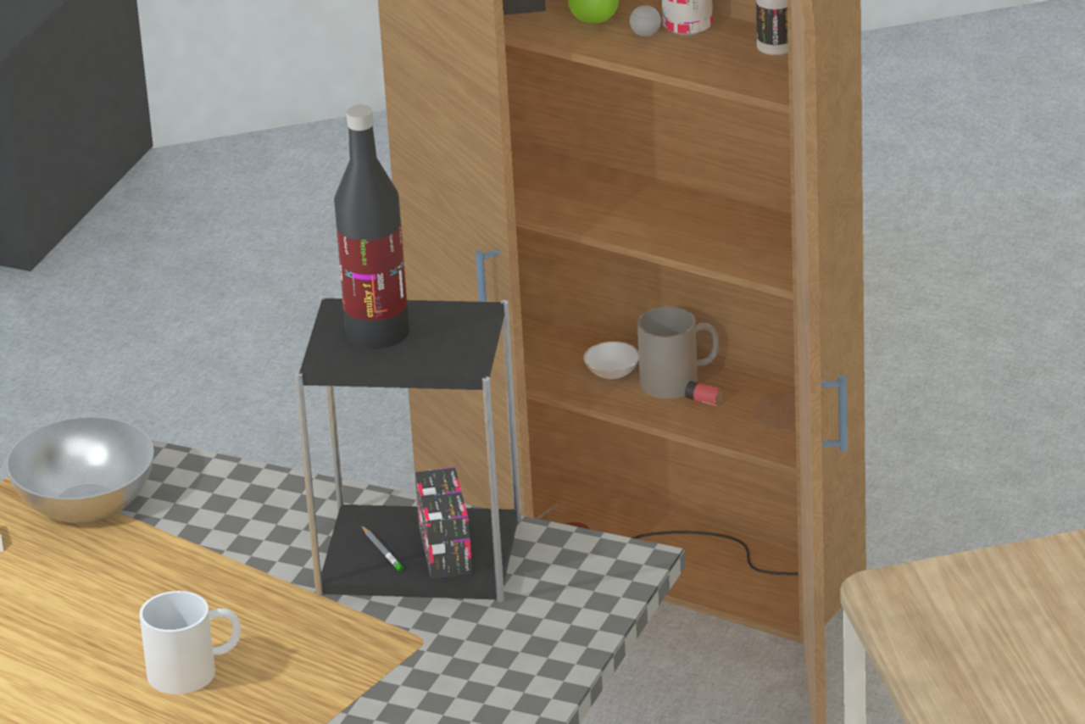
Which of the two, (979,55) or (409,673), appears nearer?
(409,673)

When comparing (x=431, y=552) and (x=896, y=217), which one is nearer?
(x=431, y=552)

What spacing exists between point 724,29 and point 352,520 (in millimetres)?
1059

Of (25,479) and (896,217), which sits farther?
(896,217)

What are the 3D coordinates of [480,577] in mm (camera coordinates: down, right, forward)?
(261, -75, 5187)

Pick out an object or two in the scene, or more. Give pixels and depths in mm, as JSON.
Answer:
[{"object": "pencil", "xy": [383, 549], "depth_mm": 5235}, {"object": "bowl", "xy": [80, 467], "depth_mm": 5433}]

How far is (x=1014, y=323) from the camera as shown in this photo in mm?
6966

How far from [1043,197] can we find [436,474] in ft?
7.631

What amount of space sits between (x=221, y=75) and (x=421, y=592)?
2.526 meters

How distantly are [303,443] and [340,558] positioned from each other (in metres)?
0.215

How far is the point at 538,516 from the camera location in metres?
6.531

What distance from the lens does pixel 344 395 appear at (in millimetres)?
6882

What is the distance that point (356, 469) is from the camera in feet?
21.988

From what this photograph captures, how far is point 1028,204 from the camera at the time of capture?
7.279 metres

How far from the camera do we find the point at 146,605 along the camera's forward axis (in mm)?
5045

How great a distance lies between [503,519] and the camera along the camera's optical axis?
5.289 metres

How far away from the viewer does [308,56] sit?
7570mm

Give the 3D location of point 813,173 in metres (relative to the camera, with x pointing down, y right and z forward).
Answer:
(-0.240, 0.345, 5.456)
